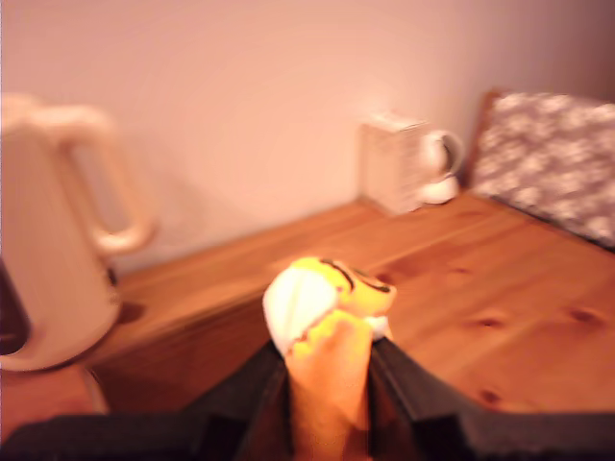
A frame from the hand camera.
Let me know the depth of pixel 90,240. (in cm) Around 45.0 centimetres.
how far away is pixel 307,59 from the camera in this shot
(in cm) Around 61.6 centimetres.
Estimate the distance from the camera to the looped handle seen at 120,172. (in cm) Around 41.1 centimetres.
Depth-wise, which is further back, pixel 89,296 or pixel 447,196? Pixel 447,196.
Estimate depth: pixel 113,62. (in cm) Around 49.5 centimetres.
What is the distance between the camera and pixel 403,302? (in cm) Around 54.3 centimetres.
Guess how far pixel 362,313 is from the lens. (in cm) Around 10.4 centimetres.
